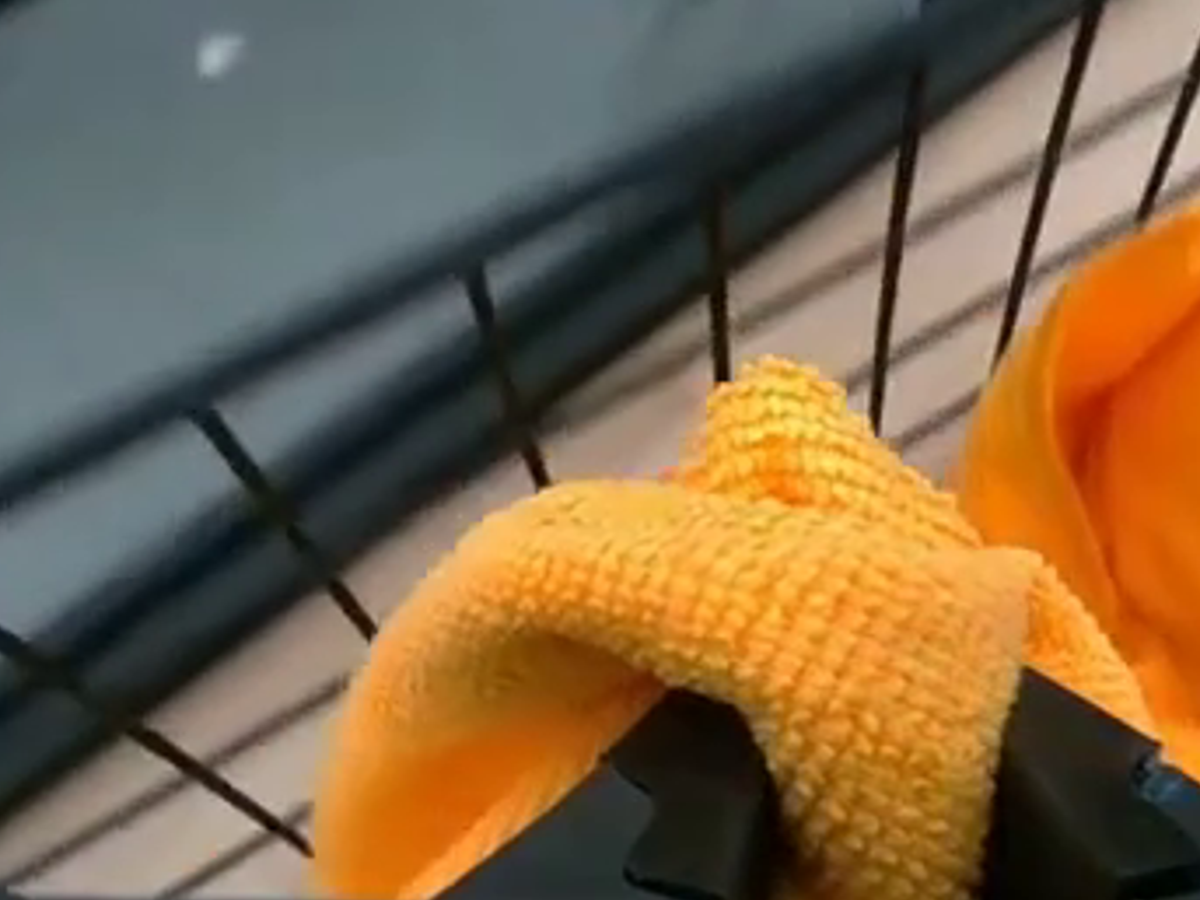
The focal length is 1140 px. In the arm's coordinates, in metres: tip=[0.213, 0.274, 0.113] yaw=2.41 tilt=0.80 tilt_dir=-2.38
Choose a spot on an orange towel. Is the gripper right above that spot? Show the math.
Orange towel: at (851, 674)
Going straight down, the gripper lands at: (847, 690)
Error right in the image ≈ -0.006 m
Error up in the image ≈ -0.008 m
Image right, in the arm's axes = (cos(yaw), sin(yaw)) = (cos(2.41), sin(2.41)) = (-0.744, 0.668)
Image up, in the arm's axes = (-sin(yaw), cos(yaw)) = (-0.668, -0.744)
Move = error right * image right + error up * image up = -0.006 * (-0.744, 0.668) + (-0.008) * (-0.668, -0.744) = (0.010, 0.002) m
Goal = tip + move = (0.213, 0.274) + (0.010, 0.002) = (0.223, 0.276) m
Length of the move = sqrt(0.010^2 + 0.002^2) = 0.010 m
Lined up (within 0.02 m)? 0.010 < 0.02, so yes
